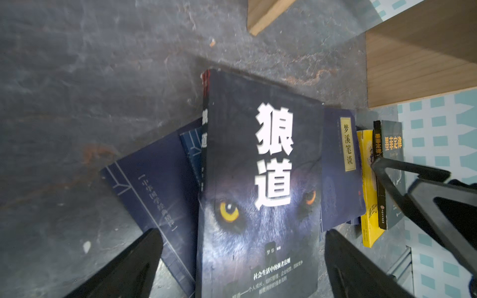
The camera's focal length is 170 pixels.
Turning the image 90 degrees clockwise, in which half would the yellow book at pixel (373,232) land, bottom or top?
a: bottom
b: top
a
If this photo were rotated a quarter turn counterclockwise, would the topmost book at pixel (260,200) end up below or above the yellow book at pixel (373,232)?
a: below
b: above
a
